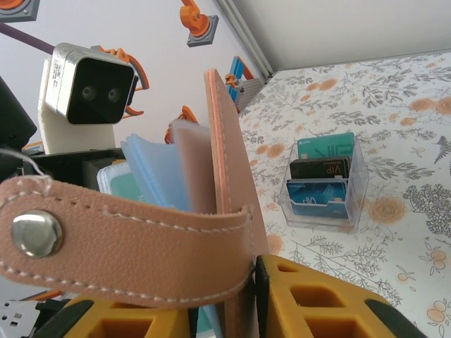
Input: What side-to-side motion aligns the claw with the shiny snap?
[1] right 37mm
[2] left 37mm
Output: [2]
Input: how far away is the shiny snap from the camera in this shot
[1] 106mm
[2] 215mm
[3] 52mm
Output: [3]
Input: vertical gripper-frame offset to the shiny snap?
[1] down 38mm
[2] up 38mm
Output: [2]
